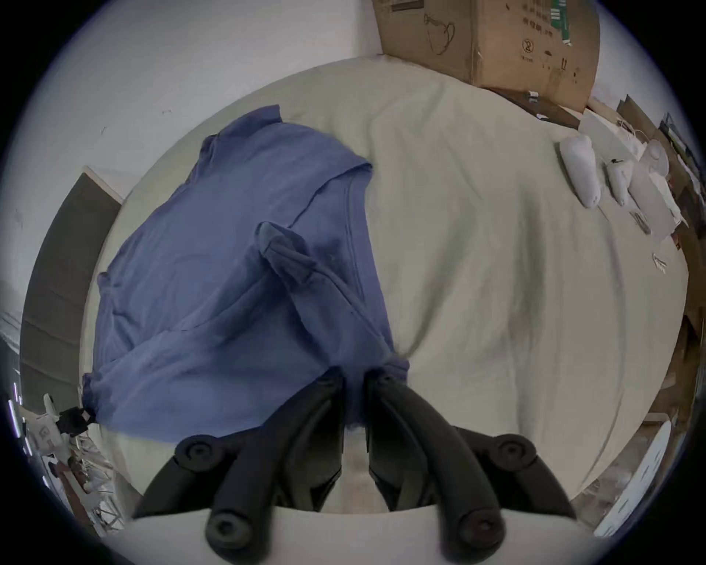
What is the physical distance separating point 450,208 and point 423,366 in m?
0.115

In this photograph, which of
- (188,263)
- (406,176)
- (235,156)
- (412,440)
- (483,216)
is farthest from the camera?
(235,156)

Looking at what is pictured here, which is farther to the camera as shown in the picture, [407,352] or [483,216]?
[483,216]

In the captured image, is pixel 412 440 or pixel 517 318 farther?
pixel 517 318

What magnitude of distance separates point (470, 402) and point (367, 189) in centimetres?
17.2

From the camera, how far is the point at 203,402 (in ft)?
0.463

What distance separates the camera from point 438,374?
105 millimetres

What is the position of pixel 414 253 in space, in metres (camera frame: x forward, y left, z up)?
(0.135, -0.041, 0.020)

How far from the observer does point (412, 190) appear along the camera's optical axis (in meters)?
0.156

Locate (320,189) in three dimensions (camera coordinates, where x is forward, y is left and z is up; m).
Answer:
(0.176, 0.030, 0.085)

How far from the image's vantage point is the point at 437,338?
113mm

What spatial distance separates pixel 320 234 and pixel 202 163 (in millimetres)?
274

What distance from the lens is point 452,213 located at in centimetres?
14.1

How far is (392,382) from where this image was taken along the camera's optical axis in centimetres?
8.6

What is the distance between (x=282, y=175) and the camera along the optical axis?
7.55 inches

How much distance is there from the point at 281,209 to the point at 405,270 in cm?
12.4

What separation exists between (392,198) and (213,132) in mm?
586

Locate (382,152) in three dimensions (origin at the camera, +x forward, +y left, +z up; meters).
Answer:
(0.181, -0.029, 0.129)

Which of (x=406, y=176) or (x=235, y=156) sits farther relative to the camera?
(x=235, y=156)

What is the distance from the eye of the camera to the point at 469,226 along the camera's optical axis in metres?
0.135

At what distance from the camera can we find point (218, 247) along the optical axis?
0.612 ft

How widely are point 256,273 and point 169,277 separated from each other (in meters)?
0.155

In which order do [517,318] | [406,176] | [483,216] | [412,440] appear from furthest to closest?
[406,176] → [483,216] → [517,318] → [412,440]
